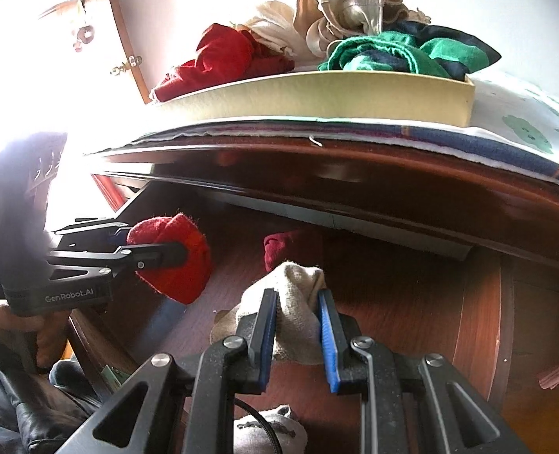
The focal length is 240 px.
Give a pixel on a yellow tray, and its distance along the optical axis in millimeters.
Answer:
(331, 94), 121 millimeters

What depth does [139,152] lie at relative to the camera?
8.69 inches

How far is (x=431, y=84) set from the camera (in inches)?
3.40

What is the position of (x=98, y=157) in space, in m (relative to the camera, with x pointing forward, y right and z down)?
(0.321, -0.319, -0.124)

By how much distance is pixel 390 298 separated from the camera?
0.675 ft

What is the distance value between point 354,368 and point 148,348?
10.30 inches

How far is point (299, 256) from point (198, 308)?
0.131 metres

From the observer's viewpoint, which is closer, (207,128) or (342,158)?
(342,158)

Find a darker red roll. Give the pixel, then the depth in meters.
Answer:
(288,246), 0.223 meters

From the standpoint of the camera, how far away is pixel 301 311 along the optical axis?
0.106 m

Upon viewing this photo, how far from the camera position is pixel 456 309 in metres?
0.174

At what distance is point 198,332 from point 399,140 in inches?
9.89

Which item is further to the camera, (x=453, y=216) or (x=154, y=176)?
(x=154, y=176)

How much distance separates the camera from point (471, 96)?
77 mm

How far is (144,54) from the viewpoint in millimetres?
759

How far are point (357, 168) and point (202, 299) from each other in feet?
0.735

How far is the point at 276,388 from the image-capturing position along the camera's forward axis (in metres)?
0.177

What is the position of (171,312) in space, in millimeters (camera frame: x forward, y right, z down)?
(257, -131, 101)

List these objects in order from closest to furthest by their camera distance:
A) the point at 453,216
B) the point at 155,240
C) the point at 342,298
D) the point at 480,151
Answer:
the point at 480,151, the point at 453,216, the point at 155,240, the point at 342,298
